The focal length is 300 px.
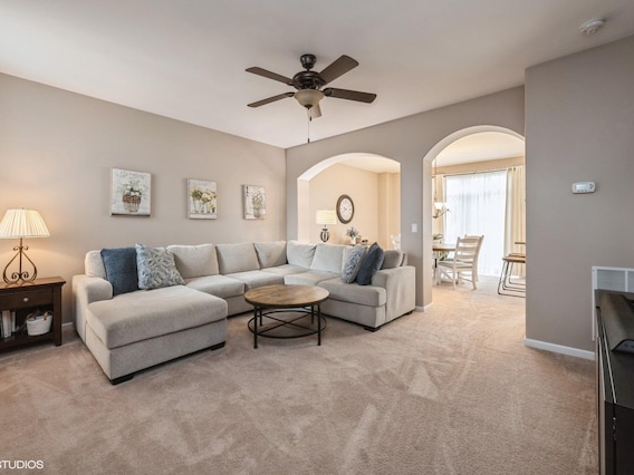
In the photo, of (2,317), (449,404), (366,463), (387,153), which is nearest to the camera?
(366,463)

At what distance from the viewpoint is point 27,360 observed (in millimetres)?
2526

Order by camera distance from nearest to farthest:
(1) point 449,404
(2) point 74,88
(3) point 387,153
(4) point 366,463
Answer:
(4) point 366,463, (1) point 449,404, (2) point 74,88, (3) point 387,153

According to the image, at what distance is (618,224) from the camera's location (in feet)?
8.36

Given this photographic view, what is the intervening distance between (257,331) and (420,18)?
3.00 m

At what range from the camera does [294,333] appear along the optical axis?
3.21 metres

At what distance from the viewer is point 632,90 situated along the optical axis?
2469 millimetres

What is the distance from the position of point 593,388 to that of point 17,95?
5.64 metres

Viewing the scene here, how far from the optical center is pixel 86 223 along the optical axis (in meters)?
3.41

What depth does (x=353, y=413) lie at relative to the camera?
1.89 metres

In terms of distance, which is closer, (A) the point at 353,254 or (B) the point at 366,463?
(B) the point at 366,463

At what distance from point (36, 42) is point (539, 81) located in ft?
14.4

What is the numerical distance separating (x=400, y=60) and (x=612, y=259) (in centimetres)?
247

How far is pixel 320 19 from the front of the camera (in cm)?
217

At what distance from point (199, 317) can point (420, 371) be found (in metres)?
1.91

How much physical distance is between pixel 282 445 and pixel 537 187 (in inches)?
120

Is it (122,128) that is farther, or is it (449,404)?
(122,128)

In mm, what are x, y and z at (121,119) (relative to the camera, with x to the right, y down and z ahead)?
(-2432, -1459, 3640)

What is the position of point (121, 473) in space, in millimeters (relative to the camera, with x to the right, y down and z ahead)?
(-942, 1132, 1410)

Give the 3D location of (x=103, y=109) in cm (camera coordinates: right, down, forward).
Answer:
(-255, -152, 350)

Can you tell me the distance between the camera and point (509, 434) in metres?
1.72

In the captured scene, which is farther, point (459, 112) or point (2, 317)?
point (459, 112)

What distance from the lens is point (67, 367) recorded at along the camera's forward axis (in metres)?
2.42
